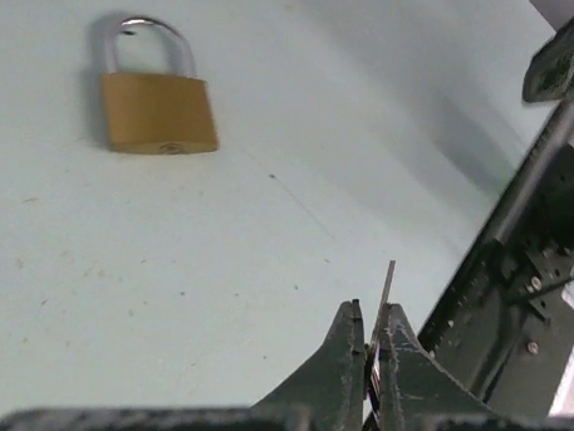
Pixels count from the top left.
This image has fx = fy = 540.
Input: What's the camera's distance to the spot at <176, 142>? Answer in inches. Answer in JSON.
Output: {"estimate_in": 14.2}
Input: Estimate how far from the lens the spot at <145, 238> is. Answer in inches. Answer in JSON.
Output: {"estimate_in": 13.7}
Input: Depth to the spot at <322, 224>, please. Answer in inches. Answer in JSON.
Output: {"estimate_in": 15.7}
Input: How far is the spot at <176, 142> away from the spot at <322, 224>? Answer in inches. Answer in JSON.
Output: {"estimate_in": 4.5}
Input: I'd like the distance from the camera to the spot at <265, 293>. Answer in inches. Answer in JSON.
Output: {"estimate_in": 14.3}
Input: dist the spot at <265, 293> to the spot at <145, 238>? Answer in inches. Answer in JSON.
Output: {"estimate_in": 3.2}
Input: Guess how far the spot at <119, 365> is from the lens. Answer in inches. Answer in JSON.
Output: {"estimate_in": 12.5}
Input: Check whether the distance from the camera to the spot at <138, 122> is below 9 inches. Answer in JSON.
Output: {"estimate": false}
